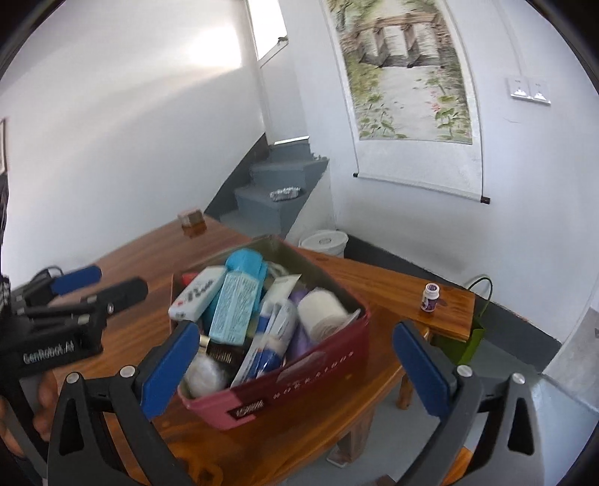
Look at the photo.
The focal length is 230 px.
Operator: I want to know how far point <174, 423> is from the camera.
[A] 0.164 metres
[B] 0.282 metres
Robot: A
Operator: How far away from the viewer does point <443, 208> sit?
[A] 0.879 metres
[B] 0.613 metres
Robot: A
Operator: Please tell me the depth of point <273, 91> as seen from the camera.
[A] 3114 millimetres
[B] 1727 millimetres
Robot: B
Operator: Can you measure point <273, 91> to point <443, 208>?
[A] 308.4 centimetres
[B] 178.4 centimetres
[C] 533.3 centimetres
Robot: B
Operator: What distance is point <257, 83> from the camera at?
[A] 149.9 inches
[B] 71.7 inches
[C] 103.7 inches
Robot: B
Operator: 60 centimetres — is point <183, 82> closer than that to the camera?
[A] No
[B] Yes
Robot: A
